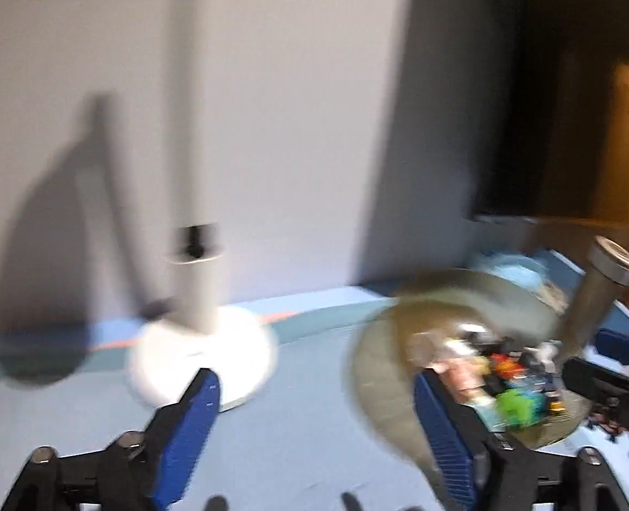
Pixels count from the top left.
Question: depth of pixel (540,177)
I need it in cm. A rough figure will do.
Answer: It's roughly 40 cm from the lens.

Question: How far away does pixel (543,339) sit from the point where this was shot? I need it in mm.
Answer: I'd say 382 mm.

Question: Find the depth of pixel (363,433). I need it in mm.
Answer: Its depth is about 296 mm.

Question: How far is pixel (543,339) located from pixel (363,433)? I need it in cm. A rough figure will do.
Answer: About 30 cm.

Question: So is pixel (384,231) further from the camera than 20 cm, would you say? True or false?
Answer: true

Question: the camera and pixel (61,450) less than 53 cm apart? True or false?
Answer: true

